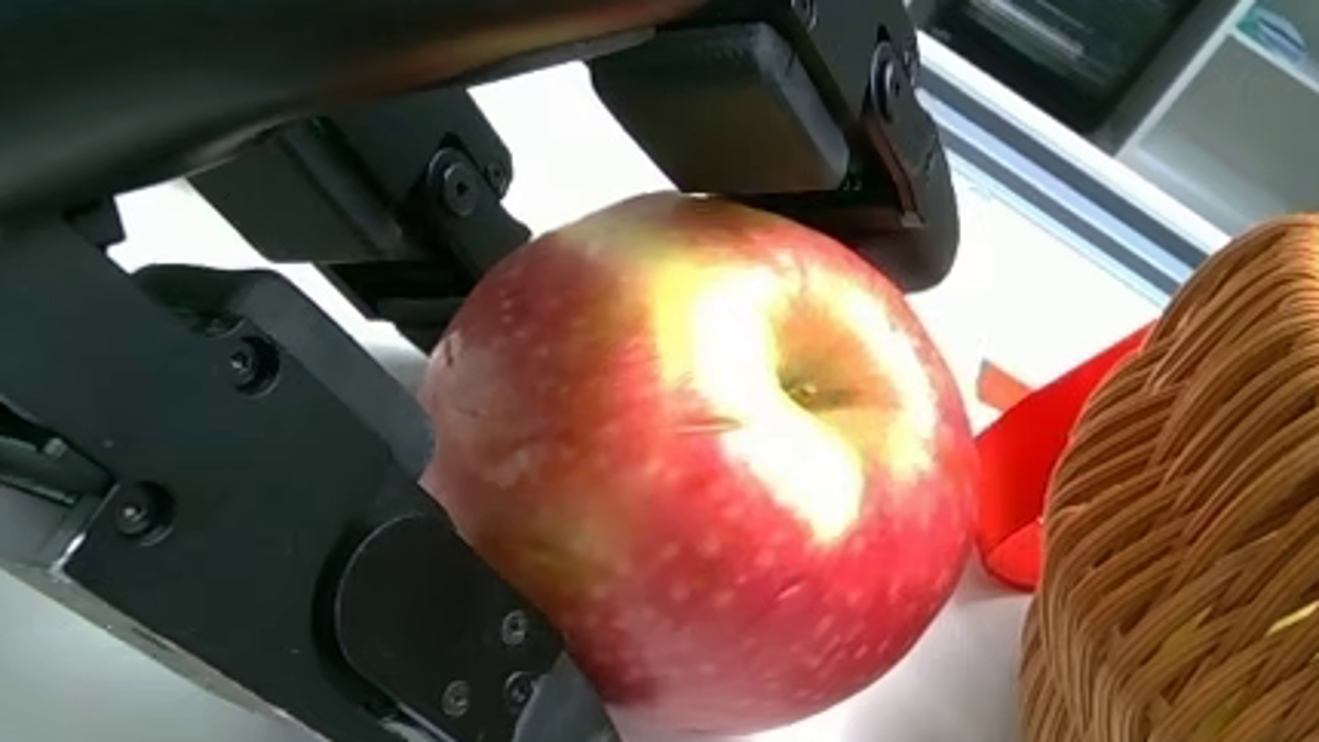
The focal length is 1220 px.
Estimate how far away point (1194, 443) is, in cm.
16.3
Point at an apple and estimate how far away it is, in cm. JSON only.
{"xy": [716, 461], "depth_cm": 12.8}
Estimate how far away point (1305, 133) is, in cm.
345.8
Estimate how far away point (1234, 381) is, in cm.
16.3
